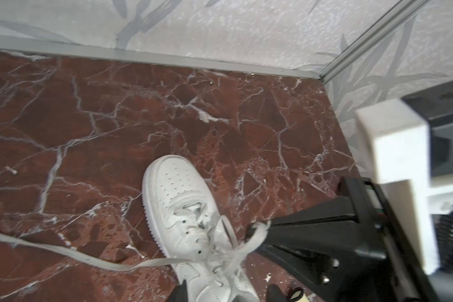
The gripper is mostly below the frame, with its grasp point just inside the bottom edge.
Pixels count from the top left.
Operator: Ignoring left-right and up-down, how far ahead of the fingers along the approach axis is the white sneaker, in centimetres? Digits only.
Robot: 13.8
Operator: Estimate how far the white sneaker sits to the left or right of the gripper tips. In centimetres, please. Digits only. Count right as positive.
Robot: -3.5
